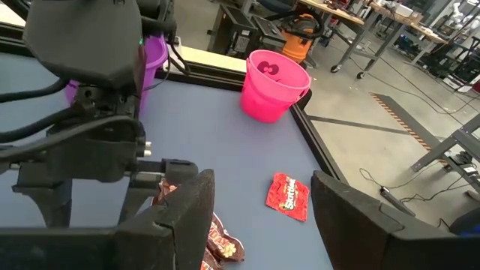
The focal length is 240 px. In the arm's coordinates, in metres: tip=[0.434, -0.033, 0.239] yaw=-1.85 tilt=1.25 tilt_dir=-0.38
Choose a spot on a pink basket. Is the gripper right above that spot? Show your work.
Pink basket: pixel (274, 85)
Where the gripper would land: below the image
Offset right in the image ≈ 0.091 m
Offset up in the image ≈ 0.364 m
Image right, in the arm's axes = (cos(yaw), sin(yaw)) = (cos(-1.85), sin(-1.85)) = (-0.276, -0.961)
Image up, in the arm's axes = (-sin(yaw), cos(yaw)) = (0.961, -0.276)
Move = offset right · image right + offset up · image up = 0.091 · (-0.276, -0.961) + 0.364 · (0.961, -0.276) = (0.325, -0.188) m
Target = tip + move = (0.434, -0.033) + (0.325, -0.188) = (0.759, -0.221) m
Distance to move = √(0.325² + (-0.188)²) = 0.375 m
Lined up (within 0.02 m)? 0.375 ≥ 0.02, so no
